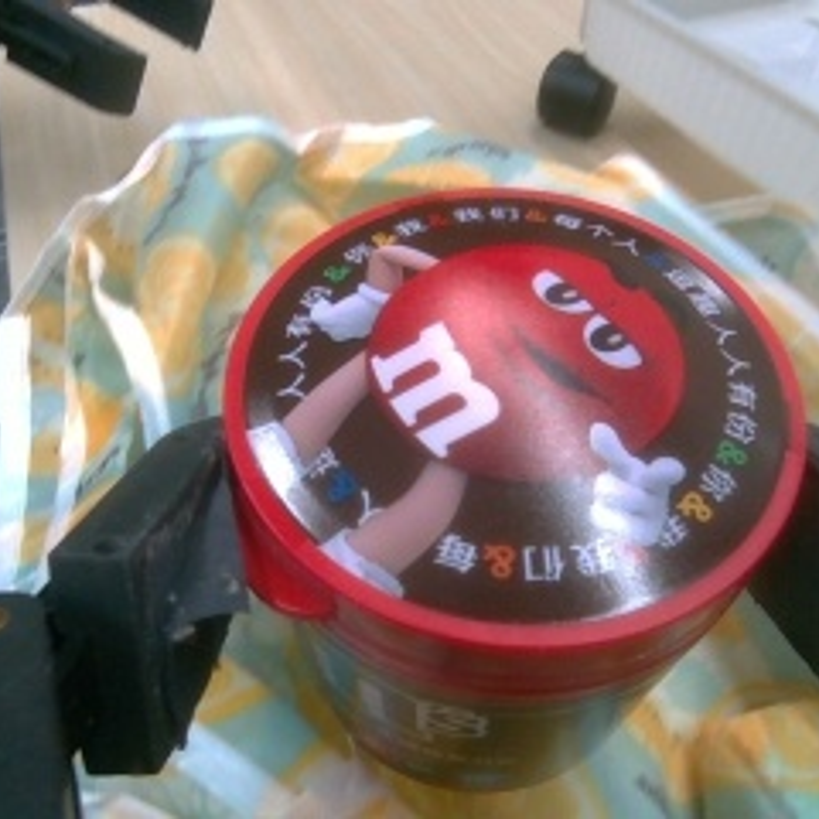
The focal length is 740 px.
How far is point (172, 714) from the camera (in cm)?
7.3
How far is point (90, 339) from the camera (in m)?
0.211
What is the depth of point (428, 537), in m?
0.073
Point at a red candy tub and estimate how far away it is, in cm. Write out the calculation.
Position in the image: (516, 431)
Edges: (287, 264), (685, 648)
Size in the image = √((685 − 287)² + (648 − 264)²) = 553 px
True size ≈ 6.5 cm
Depth = focal length × true size ÷ size in the image = 740 × 6.5 ÷ 553 = 8.7 cm
